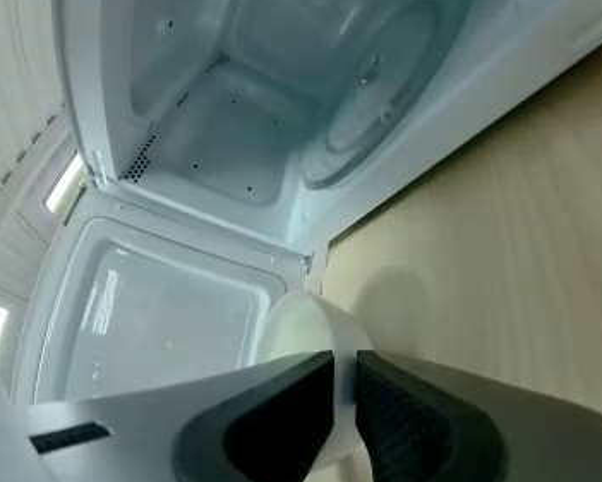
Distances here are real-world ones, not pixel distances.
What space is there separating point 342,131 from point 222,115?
0.177m

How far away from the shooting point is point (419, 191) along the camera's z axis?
0.591ft

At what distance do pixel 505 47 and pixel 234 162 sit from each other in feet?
0.909

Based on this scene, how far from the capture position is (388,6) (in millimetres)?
232

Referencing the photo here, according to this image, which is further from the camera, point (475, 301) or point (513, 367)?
point (475, 301)

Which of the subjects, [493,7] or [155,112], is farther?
[155,112]

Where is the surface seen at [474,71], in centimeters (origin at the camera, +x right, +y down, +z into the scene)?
(8.4, -8.6, 9.6)

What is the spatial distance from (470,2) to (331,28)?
24.1 centimetres

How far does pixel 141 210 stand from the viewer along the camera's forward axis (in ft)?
0.753

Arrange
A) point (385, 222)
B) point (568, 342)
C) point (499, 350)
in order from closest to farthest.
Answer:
point (568, 342), point (499, 350), point (385, 222)

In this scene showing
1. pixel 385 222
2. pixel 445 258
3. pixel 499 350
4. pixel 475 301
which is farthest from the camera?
pixel 385 222

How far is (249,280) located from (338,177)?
13.3 centimetres

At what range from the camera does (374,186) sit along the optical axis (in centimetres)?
17.8

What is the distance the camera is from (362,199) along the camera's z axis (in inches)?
7.67

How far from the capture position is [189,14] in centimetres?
22.1

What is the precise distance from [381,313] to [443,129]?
134 millimetres

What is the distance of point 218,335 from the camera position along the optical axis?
0.788 ft

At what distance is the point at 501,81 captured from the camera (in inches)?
3.53

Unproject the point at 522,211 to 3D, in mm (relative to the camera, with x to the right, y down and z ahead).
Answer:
(111, -14, 102)

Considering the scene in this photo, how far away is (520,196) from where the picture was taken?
10.4 centimetres

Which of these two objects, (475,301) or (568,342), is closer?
(568,342)

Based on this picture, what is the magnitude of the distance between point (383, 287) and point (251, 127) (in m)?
0.275

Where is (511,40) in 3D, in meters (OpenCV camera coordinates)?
(0.095, -0.095, 0.076)
